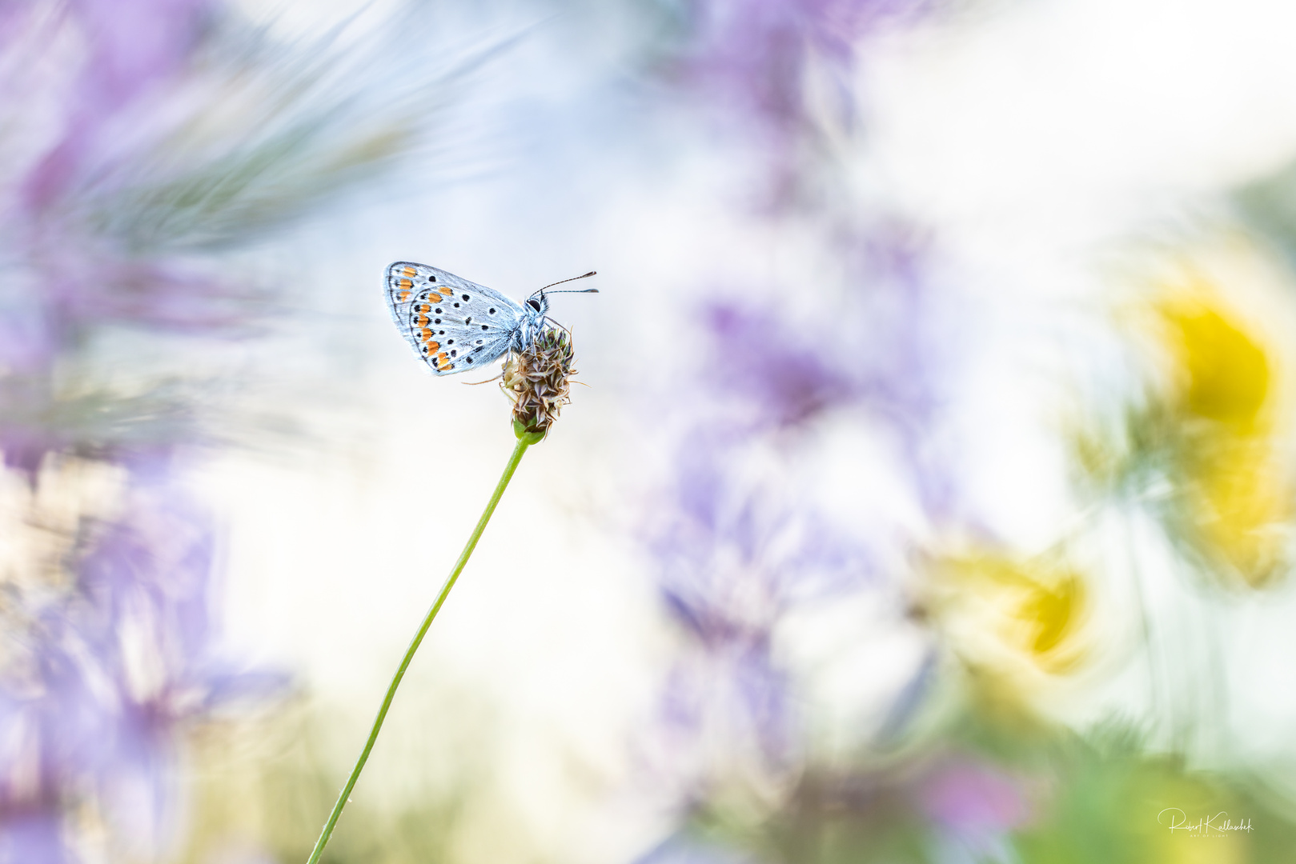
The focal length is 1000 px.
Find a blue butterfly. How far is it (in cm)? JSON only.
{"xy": [462, 318], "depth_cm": 8.9}
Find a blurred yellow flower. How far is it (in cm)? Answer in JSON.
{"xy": [1010, 617], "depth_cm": 13.9}
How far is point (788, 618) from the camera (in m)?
0.14
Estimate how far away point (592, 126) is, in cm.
19.3
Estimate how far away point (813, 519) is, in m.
0.14
